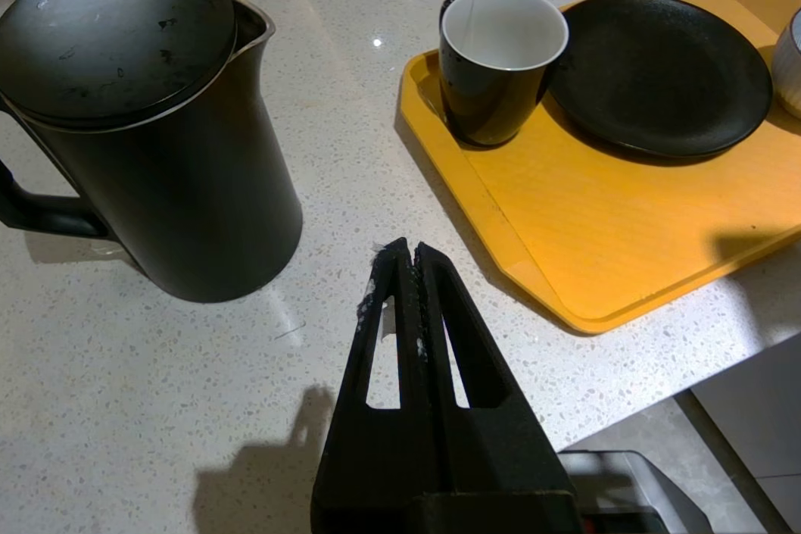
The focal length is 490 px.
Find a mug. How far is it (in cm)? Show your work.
Pixel: (502, 35)
Edge pixels: (441, 73), (545, 73)
Span in the image = 545 − 441 = 104 px
True span ≈ 7.7 cm
Depth = focal length × true span ÷ span in the image = 490 × 7.7 ÷ 104 = 36.3 cm
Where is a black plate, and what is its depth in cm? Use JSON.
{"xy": [659, 82], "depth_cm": 44.1}
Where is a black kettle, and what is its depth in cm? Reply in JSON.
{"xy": [121, 76], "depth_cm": 22.0}
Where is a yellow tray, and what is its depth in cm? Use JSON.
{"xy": [609, 232], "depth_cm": 38.7}
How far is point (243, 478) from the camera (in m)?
0.317
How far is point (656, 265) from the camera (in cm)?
37.4
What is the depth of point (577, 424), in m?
0.327
